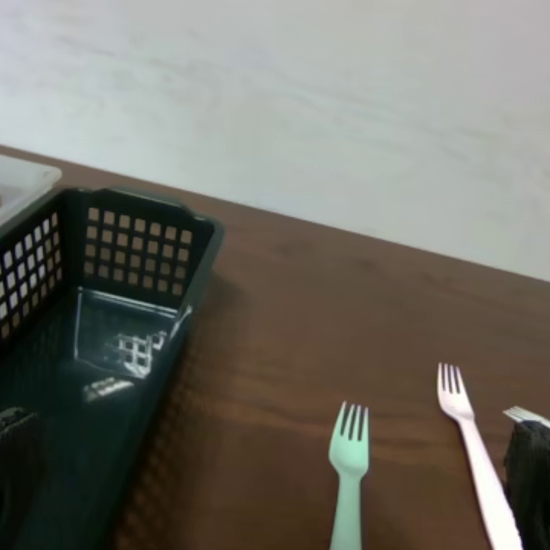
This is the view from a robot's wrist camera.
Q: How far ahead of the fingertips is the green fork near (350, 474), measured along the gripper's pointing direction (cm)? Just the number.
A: 15.3
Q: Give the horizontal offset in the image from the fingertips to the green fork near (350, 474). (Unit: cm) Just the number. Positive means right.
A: +4.8
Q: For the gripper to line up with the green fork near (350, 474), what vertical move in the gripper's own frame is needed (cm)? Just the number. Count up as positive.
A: -16.7
